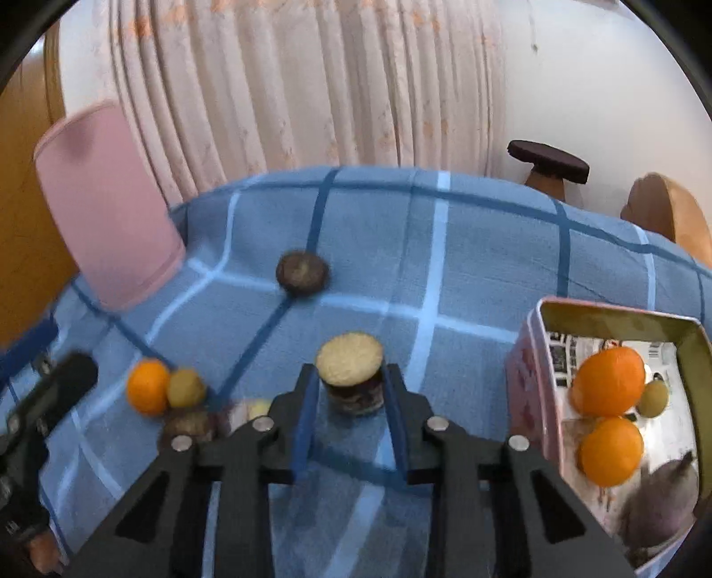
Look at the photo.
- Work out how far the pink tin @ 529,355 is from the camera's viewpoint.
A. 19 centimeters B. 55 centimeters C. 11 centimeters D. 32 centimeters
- C
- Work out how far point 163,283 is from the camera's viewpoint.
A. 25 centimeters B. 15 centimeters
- A
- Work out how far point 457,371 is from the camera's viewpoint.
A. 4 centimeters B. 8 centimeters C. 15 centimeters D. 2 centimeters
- C
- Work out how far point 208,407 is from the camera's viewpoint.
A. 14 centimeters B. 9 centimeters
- A
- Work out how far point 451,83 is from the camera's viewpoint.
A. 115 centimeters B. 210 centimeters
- A
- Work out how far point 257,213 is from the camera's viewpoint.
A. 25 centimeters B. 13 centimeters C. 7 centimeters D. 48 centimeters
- A
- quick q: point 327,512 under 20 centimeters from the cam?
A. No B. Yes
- B
